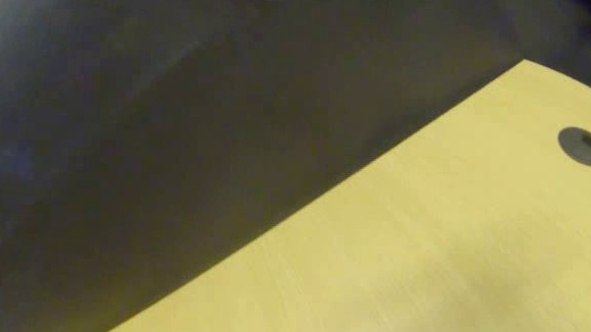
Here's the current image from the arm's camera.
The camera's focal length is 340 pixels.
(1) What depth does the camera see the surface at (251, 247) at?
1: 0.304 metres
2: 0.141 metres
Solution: 1
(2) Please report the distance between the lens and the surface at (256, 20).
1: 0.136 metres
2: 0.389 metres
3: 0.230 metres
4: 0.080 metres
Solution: 3
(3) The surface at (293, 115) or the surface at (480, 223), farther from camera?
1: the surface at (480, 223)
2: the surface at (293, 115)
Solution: 2
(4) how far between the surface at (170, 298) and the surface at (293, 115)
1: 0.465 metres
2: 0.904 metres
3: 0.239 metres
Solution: 3
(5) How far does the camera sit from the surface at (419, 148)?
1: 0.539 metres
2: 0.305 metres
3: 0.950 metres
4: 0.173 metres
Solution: 2
